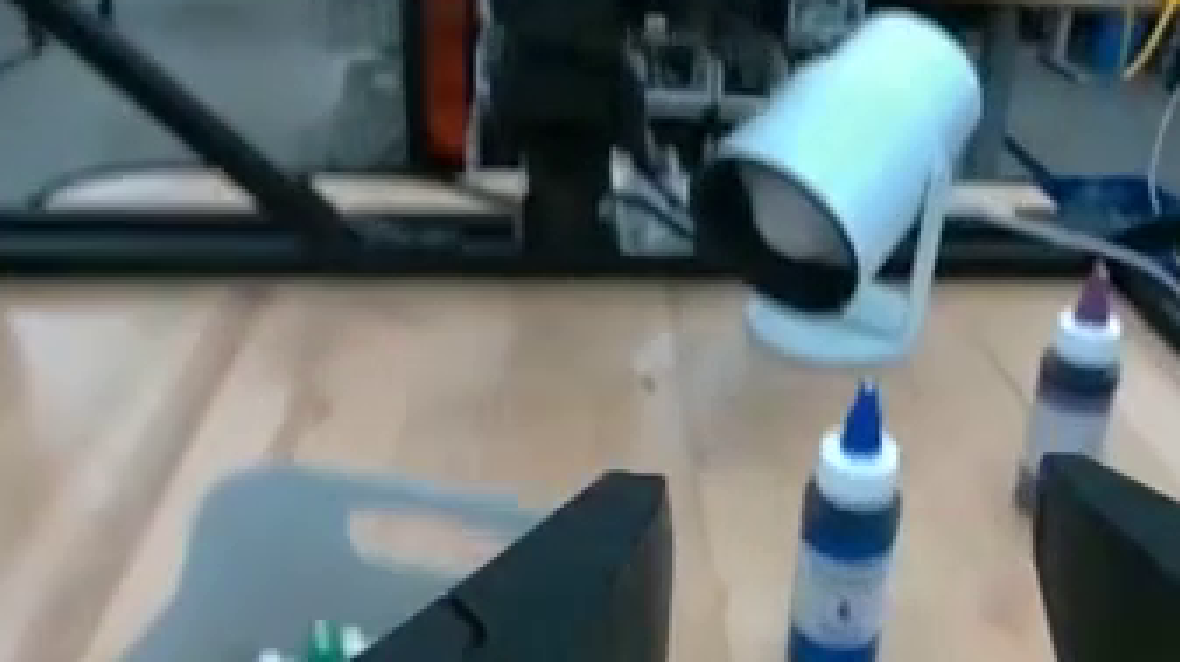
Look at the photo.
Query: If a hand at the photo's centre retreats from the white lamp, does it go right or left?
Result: left
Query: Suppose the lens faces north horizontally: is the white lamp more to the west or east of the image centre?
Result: east
